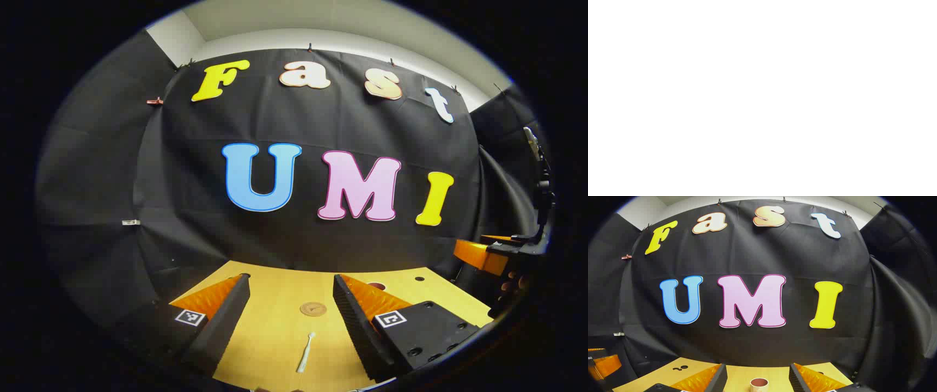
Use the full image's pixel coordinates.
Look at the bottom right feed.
1. The cup at (759,389): less than 9 inches from camera?
No.
2. Give me the depth of the surface at (808,258). Use inches. No need to be exact.
26 inches.
3. What distance is the surface at (777,363) from the camera at? Use inches. No need to be exact.
27 inches.
4. Straight-line distance, the surface at (698,318) to the cup at (759,389)? Use inches. No need to be exact.
21 inches.
